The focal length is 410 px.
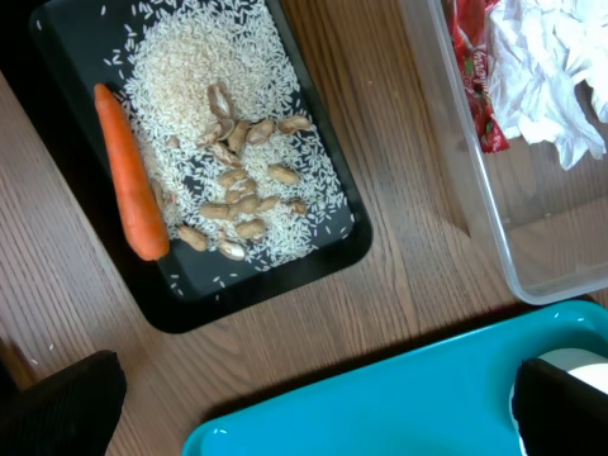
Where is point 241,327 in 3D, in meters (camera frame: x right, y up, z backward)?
(-0.055, -0.087, -0.363)

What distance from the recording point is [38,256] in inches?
13.75

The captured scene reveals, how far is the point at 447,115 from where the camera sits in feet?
0.970

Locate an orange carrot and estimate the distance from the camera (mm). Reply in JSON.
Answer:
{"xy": [131, 171], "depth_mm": 308}

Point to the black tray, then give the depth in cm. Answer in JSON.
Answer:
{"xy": [336, 238], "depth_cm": 34.0}

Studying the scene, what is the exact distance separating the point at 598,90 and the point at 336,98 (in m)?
0.194

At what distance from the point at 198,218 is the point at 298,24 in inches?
6.54

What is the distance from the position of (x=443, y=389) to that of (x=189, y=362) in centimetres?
23.5

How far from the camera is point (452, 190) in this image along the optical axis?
1.092 feet

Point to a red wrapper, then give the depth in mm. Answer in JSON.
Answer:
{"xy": [470, 63], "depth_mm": 267}

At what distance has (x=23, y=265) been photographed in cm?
35.1

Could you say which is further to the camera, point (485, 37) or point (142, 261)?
point (142, 261)

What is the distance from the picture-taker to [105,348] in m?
0.370

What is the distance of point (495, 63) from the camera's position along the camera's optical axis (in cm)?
26.9

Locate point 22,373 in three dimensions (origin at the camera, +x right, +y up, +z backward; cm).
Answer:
(-25.3, -13.0, -37.6)

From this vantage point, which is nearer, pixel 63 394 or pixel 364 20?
pixel 63 394

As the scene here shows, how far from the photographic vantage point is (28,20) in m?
0.299

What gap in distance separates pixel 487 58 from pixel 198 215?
9.43 inches

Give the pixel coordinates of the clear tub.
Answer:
(573, 217)

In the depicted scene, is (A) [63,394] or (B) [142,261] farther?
(B) [142,261]

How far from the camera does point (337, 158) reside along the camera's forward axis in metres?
0.323
